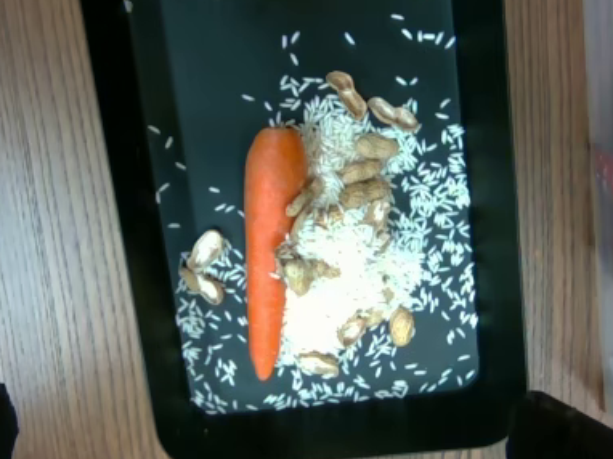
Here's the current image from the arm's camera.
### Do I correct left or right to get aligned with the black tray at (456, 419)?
right

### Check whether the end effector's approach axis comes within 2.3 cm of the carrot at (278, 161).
Yes.

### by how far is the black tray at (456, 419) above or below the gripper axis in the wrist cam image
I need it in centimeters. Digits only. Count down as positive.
15.5

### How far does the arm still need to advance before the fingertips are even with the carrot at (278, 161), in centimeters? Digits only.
17.3

